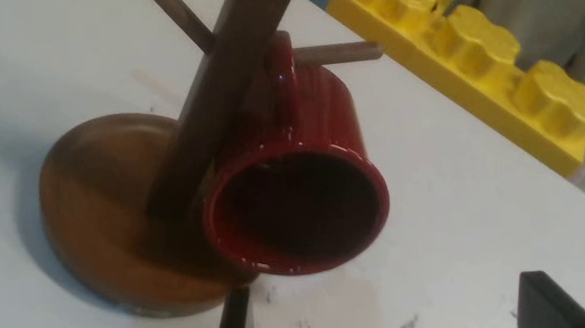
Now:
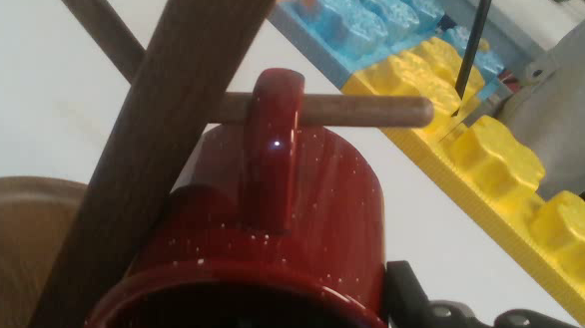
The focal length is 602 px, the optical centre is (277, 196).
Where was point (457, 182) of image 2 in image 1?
[442, 71]
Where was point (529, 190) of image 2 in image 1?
[507, 66]
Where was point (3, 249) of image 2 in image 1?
[112, 165]
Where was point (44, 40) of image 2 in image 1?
[87, 15]
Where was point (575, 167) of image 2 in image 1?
[551, 38]
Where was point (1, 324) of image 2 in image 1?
[125, 209]
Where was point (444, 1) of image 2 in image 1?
out of view
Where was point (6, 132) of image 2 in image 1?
[84, 89]
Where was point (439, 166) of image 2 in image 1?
[424, 60]
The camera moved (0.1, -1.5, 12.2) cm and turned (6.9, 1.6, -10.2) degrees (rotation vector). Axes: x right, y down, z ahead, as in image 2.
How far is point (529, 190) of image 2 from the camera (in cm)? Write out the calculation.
Match in image 1: (507, 66)
Lens distortion: small
Without the rotation = (507, 66) rotated by (-6.9, -1.6, 10.2) degrees = (497, 181)
Disparity in x = 497 - 529 = -32 px
Pixels from centre = 497 - 277 = 220 px
Depth = (focal length * move right - pixels from centre * move ahead) / disparity = (602 * 0.1 - 220 * 12.2) / (-32) = (60.2 - 2684) / (-32) = -2623.8 / (-32) = 82.0 cm
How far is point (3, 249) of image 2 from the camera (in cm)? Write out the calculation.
Match in image 1: (112, 165)
Lens distortion: small
Without the rotation = (112, 165) rotated by (-6.9, -1.6, 10.2) degrees = (96, 207)
Disparity in x = 96 - 3 = 93 px
Pixels from centre = 96 - 277 = -181 px
Depth = (focal length * move right - pixels from centre * move ahead) / disparity = (602 * 0.1 - (-181) * 12.2) / 93 = (60.2 - (-2208.2)) / 93 = 2268.4 / 93 = 24.4 cm
